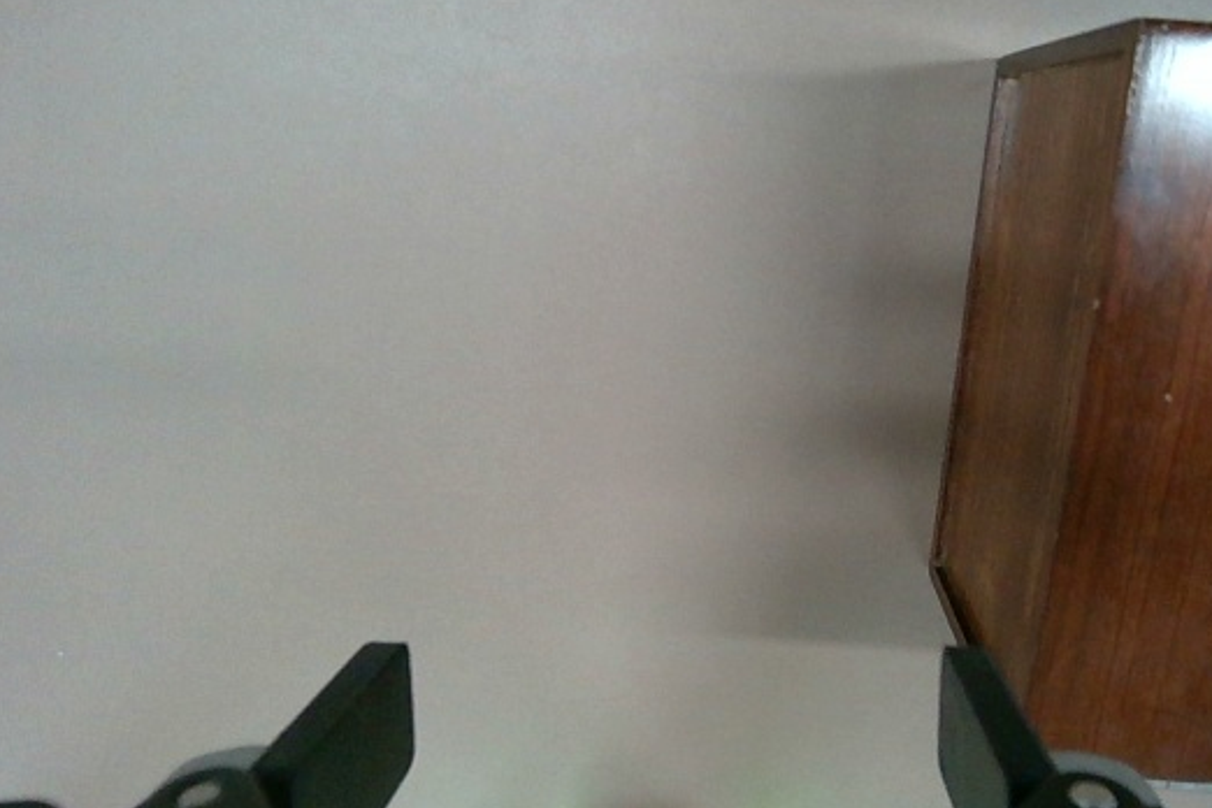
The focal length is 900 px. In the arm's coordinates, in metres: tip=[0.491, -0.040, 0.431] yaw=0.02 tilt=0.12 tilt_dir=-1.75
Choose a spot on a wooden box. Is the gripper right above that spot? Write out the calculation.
Wooden box: pixel (1201, 523)
Where the gripper would land: (731, 314)
Gap right in the image ≈ 0.211 m
Gap up in the image ≈ -0.063 m
Image right, in the arm's axes = (cos(yaw), sin(yaw)) = (cos(0.02), sin(0.02)) = (1.000, 0.020)
Image up, in the arm's axes = (-sin(yaw), cos(yaw)) = (-0.020, 1.000)
Move = gap right × image right + gap up × image up = 0.211 × (1.000, 0.020) + (-0.063) × (-0.020, 1.000) = (0.212, -0.059) m
Goal = tip + move = (0.491, -0.040) + (0.212, -0.059) = (0.703, -0.099) m
Distance to move = √(0.212² + (-0.059)²) = 0.220 m
Lined up (within 0.02 m)? 0.220 ≥ 0.02, so no
